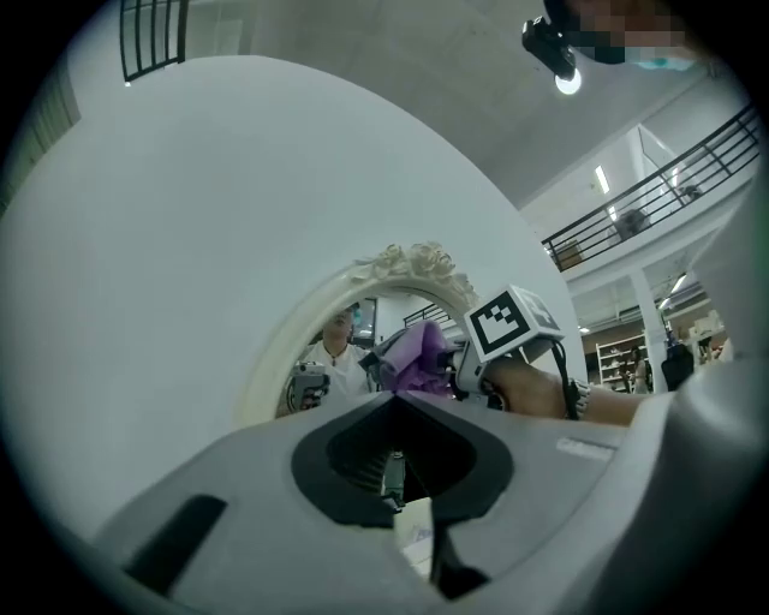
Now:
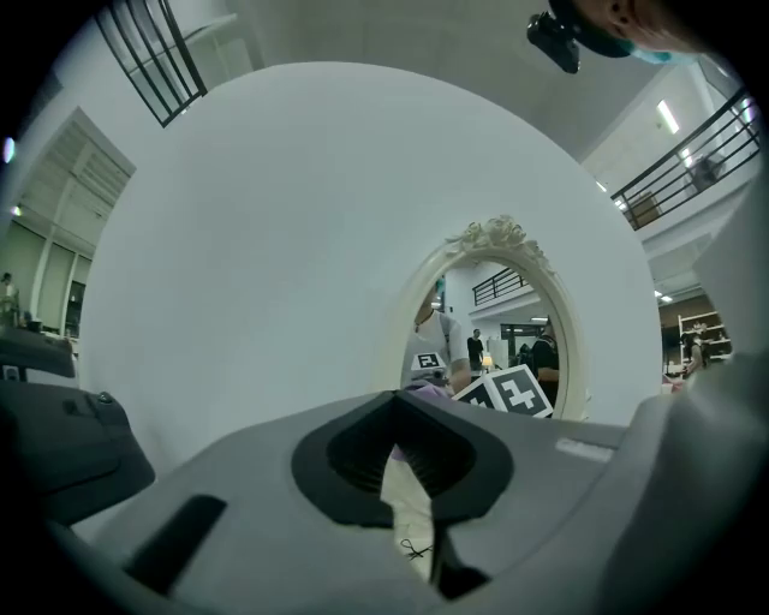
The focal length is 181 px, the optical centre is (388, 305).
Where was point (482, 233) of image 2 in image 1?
[402, 259]
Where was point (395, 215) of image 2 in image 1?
[296, 222]
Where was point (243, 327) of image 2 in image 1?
out of view
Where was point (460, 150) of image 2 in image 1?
[398, 170]
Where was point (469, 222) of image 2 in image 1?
[388, 244]
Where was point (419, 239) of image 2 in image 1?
[319, 256]
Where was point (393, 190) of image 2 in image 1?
[303, 193]
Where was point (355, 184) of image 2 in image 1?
[259, 179]
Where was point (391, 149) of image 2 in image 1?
[319, 152]
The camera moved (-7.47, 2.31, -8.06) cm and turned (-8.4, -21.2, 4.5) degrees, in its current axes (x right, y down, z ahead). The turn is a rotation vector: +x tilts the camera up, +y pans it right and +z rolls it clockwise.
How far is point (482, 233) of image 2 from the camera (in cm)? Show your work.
Match in image 1: (402, 259)
Lens distortion: too large to triangulate
Estimated depth ≈ 34.7 cm
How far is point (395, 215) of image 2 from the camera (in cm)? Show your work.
Match in image 1: (296, 222)
Lens distortion: too large to triangulate
Estimated depth ≈ 35.4 cm
